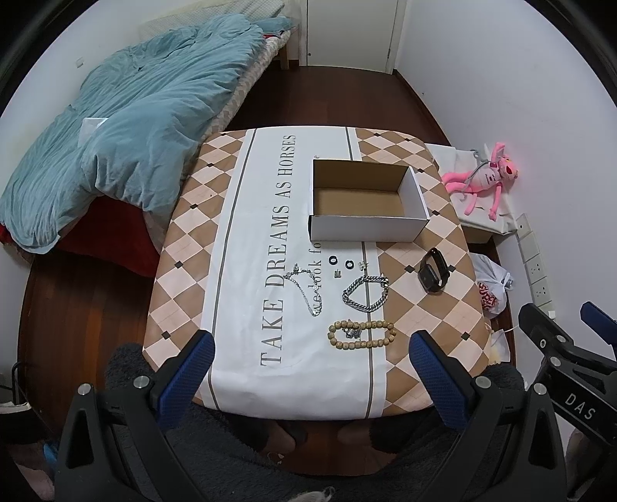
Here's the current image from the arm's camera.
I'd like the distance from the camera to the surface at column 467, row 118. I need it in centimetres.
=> Approximately 86.5 cm.
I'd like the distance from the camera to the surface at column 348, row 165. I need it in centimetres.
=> Approximately 37.7 cm.
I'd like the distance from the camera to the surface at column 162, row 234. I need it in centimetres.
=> Approximately 44.7 cm.
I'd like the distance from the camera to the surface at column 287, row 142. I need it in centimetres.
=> Approximately 49.1 cm.
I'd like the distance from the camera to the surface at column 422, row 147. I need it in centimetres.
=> Approximately 50.3 cm.
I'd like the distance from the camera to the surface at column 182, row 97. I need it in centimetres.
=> Approximately 40.2 cm.
